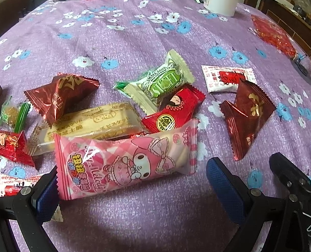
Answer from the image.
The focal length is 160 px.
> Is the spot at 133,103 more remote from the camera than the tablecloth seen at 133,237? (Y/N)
Y
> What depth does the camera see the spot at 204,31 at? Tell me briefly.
About 195 millimeters.
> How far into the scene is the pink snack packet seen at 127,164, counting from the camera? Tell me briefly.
Depth: 83 millimeters.
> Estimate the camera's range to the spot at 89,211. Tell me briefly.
Around 94 millimeters.
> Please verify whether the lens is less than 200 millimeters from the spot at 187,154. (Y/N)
Y
